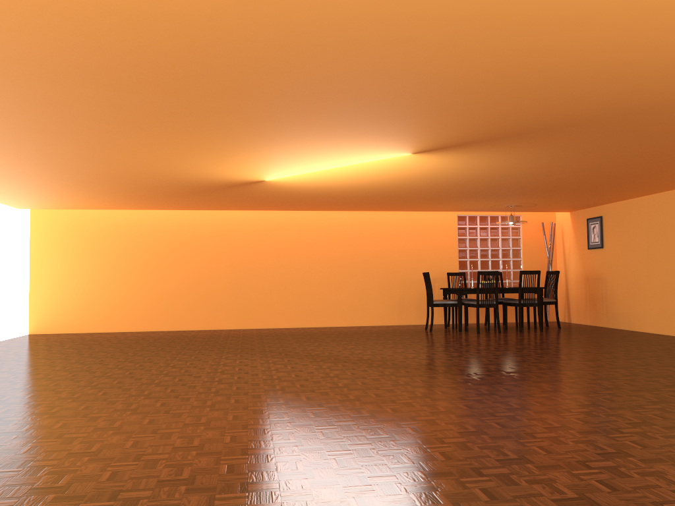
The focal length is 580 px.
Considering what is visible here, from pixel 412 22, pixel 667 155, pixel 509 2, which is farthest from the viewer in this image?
pixel 667 155

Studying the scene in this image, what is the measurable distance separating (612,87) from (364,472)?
2.39 meters

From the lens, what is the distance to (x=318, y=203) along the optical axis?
7.71m

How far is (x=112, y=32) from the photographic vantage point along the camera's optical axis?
2361 mm

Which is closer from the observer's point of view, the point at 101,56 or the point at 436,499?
the point at 436,499

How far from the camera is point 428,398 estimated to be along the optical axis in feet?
11.3

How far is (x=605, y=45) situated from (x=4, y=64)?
8.87ft

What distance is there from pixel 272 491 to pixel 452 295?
6.93 metres

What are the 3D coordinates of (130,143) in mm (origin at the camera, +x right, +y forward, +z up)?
(-1501, 4234, 795)

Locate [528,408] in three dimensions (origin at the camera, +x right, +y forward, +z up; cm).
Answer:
(103, 314, -84)

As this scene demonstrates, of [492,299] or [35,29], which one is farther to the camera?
[492,299]

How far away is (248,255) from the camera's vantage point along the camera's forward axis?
872 centimetres

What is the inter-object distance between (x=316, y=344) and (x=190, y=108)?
11.9 ft

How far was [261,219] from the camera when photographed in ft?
28.8

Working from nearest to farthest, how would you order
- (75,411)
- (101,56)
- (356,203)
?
1. (101,56)
2. (75,411)
3. (356,203)

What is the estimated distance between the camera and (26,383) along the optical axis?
4132mm

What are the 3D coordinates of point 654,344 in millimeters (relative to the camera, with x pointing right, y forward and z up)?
(3257, 5999, -944)

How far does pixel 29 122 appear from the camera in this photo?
3665 millimetres

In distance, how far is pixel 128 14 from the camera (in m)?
2.20

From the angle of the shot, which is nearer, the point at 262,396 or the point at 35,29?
the point at 35,29

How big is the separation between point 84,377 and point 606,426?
3.54 m

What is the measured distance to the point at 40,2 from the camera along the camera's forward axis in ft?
6.89

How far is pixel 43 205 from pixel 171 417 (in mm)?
5517
